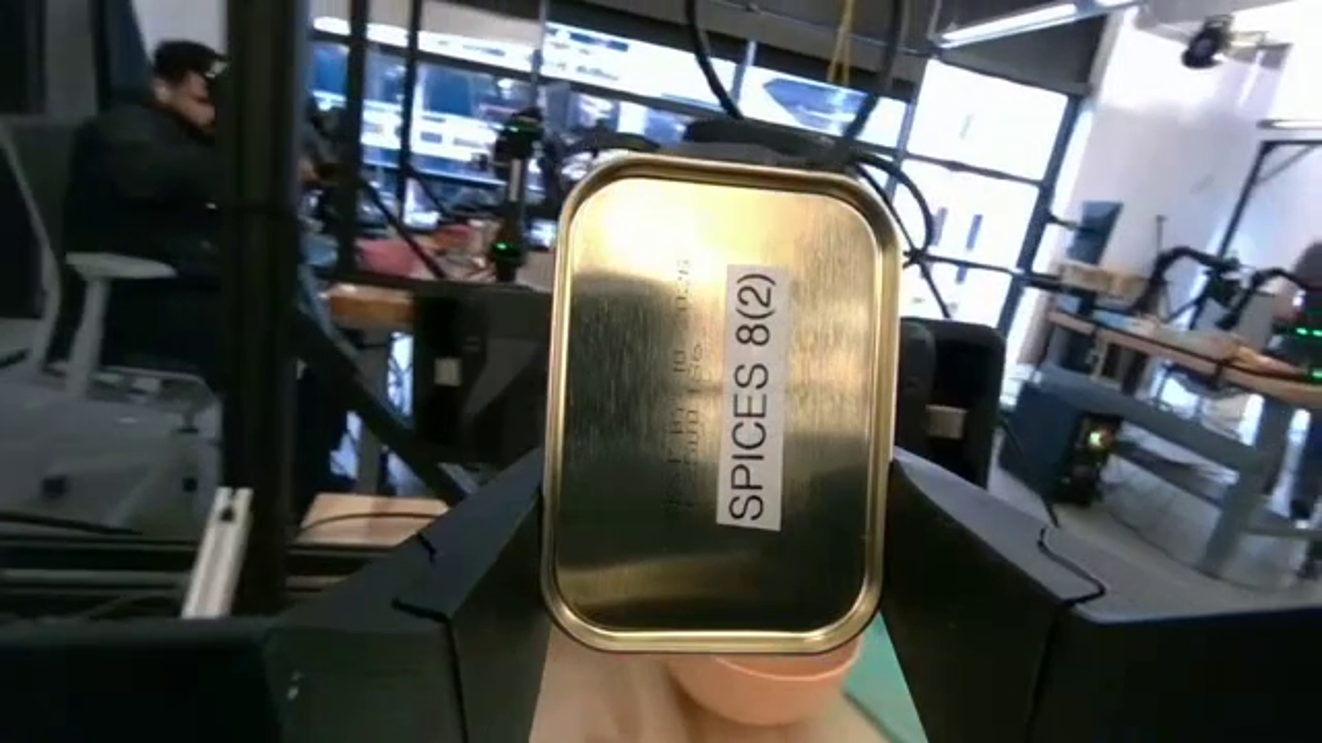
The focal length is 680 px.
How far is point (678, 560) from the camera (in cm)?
8.9
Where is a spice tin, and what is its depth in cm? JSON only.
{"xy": [721, 403], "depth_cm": 8.9}
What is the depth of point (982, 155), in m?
4.132
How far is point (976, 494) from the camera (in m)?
0.084
